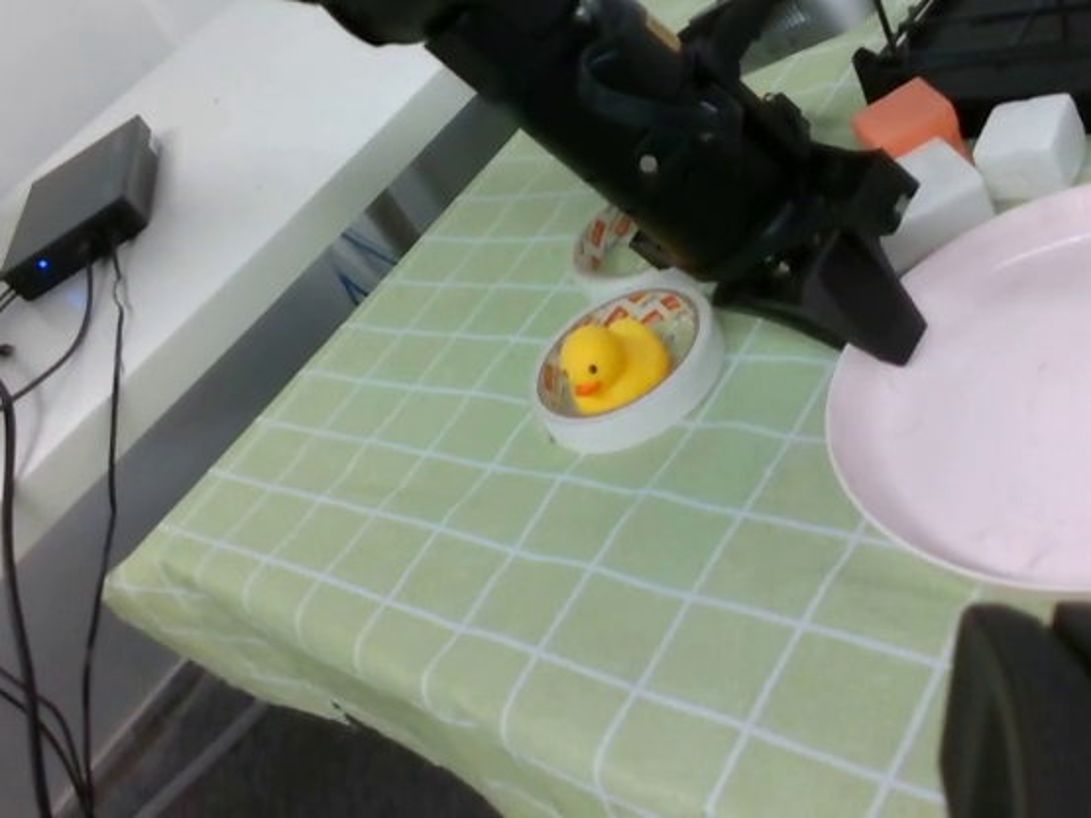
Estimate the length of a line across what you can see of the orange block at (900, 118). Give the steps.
Physical span ≈ 4.3 cm
Edges: (854, 118), (958, 118)
Apparent span = 958 - 854 = 104 px
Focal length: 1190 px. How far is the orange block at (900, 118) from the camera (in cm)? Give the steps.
Depth = focal length * physical span / apparent span = 1190 * 4.3 / 104 = 49.2 cm
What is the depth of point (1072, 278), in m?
0.446
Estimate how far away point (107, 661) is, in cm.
174.5
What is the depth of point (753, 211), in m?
0.435
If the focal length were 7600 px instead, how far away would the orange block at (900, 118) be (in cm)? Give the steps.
Depth = focal length * physical span / apparent span = 7600 * 4.3 / 104 = 314.2 cm
